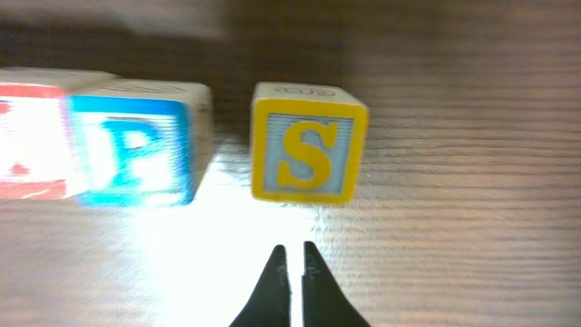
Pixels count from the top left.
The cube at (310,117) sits 0.050 meters from the gripper's fingertips.
